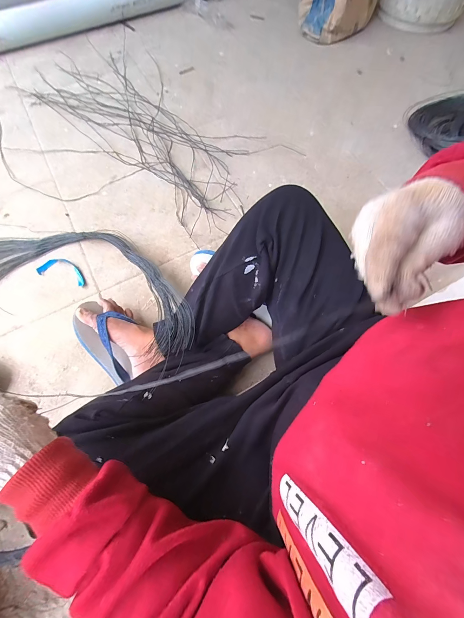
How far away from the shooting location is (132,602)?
0.644 feet

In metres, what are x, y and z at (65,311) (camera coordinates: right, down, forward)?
(-0.367, 0.005, 0.588)

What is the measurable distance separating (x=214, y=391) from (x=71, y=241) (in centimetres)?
50.9

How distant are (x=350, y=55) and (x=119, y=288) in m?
1.096

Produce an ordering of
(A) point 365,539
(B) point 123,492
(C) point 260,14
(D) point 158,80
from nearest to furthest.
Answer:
1. (A) point 365,539
2. (B) point 123,492
3. (D) point 158,80
4. (C) point 260,14

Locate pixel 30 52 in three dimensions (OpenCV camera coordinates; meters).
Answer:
(-0.671, -0.856, 0.890)

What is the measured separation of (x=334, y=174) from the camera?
0.742m

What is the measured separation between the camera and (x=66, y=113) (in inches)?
30.58

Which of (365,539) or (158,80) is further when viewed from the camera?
(158,80)

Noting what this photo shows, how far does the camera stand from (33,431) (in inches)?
9.23

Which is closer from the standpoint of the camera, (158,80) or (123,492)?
(123,492)

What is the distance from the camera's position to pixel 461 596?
0.363 ft

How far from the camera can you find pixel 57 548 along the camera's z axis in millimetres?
202

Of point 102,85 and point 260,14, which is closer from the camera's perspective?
point 102,85

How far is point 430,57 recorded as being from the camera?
3.054ft

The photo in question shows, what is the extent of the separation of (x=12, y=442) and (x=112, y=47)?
3.977ft

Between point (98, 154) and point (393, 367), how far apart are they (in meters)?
0.855

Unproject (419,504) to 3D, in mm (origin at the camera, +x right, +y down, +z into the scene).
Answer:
(100, 104, 142)

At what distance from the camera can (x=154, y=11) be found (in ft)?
3.175

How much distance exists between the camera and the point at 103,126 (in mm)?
770

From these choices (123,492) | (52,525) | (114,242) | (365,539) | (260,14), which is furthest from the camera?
(260,14)

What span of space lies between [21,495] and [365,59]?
1371 millimetres

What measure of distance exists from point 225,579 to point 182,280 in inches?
20.15
